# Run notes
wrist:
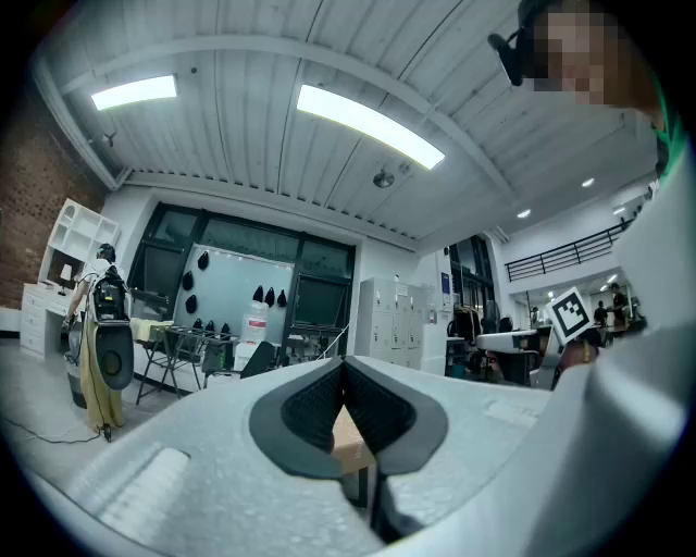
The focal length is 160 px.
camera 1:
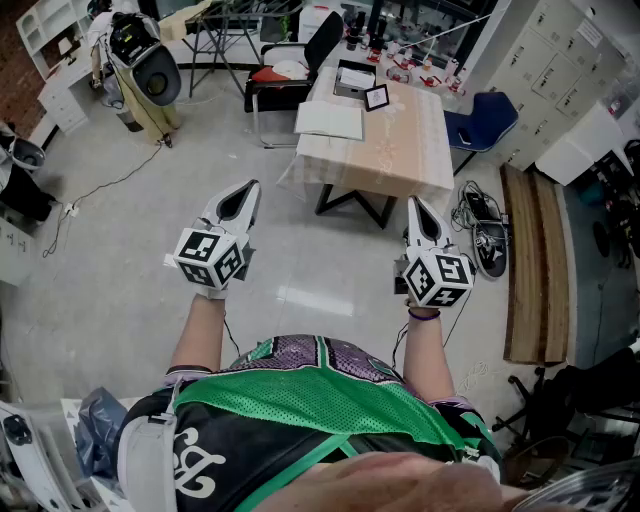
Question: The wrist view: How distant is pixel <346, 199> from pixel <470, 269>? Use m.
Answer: 4.74 meters

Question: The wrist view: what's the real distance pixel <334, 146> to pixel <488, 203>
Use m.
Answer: 2.29 meters

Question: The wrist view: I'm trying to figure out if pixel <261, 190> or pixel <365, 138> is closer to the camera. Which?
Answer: pixel <365, 138>

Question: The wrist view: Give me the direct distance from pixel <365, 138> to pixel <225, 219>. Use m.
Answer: 2.41 meters

